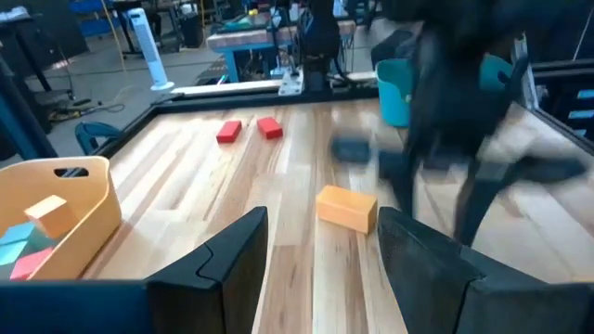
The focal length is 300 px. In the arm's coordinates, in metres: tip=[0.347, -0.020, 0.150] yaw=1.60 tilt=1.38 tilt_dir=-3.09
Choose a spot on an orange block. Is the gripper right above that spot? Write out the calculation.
Orange block: at (346, 208)
Where the gripper would land: below the image
Gap right in the image ≈ 0.025 m
Gap up in the image ≈ 0.162 m
Image right, in the arm's axes = (cos(yaw), sin(yaw)) = (cos(1.60), sin(1.60)) = (-0.029, 1.000)
Image up, in the arm's axes = (-sin(yaw), cos(yaw)) = (-1.000, -0.029)
Move = gap right * image right + gap up * image up = 0.025 * (-0.029, 1.000) + 0.162 * (-1.000, -0.029) = (-0.163, 0.020) m
New position = tip + move = (0.347, -0.020) + (-0.163, 0.020) = (0.184, 0.000) m
Distance to move = sqrt((-0.163)^2 + 0.020^2) = 0.164 m
Lined up (within 0.02 m)? 0.164 >= 0.02, so no
